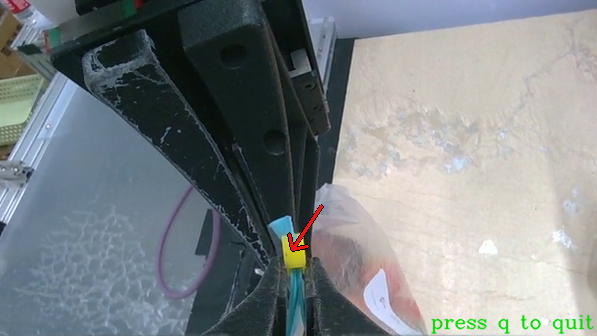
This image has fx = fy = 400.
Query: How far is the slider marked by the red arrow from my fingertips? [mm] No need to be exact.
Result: 7 millimeters.
